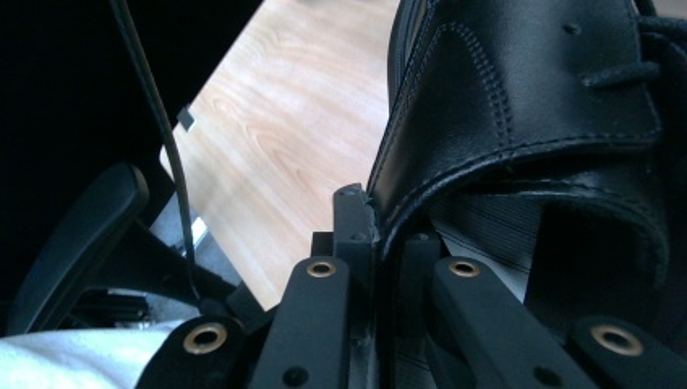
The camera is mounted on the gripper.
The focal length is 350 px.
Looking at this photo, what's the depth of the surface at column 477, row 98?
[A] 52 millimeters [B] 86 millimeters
[B] 86 millimeters

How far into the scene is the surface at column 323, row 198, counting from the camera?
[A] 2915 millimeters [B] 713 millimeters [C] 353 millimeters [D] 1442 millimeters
[C] 353 millimeters

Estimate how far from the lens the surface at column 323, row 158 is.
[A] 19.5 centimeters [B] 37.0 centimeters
[B] 37.0 centimeters

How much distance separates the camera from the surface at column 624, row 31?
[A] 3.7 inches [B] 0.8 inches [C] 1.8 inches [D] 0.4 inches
[A] 3.7 inches

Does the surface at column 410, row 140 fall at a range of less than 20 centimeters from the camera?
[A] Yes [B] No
[A] Yes

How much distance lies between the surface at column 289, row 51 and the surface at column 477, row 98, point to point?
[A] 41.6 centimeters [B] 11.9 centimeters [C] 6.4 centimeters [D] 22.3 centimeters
[A] 41.6 centimeters

